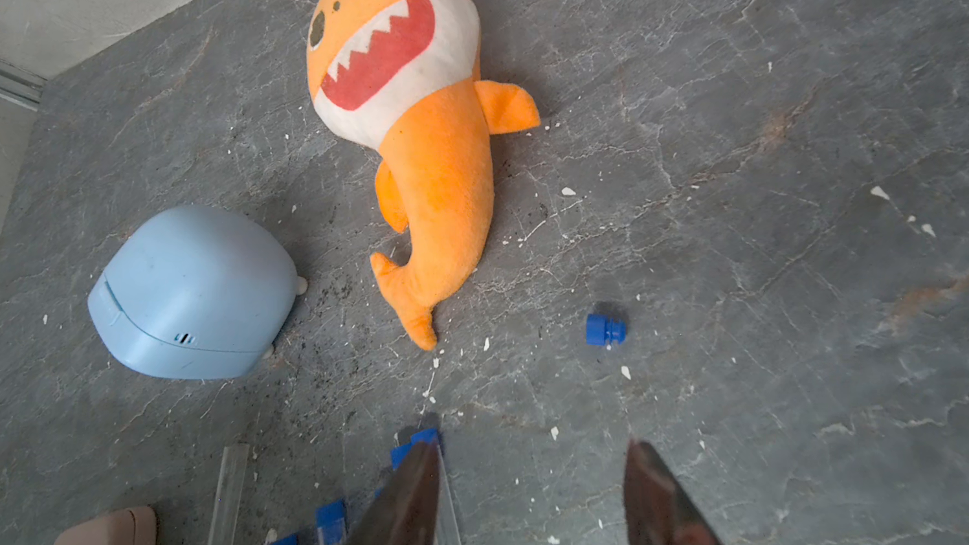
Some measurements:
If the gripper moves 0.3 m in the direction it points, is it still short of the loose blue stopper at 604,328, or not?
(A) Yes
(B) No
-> B
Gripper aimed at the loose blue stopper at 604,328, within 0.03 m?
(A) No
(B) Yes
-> A
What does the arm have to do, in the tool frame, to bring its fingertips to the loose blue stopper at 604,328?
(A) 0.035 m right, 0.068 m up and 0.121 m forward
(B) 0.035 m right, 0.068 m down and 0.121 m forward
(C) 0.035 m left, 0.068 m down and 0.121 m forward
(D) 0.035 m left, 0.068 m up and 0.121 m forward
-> B
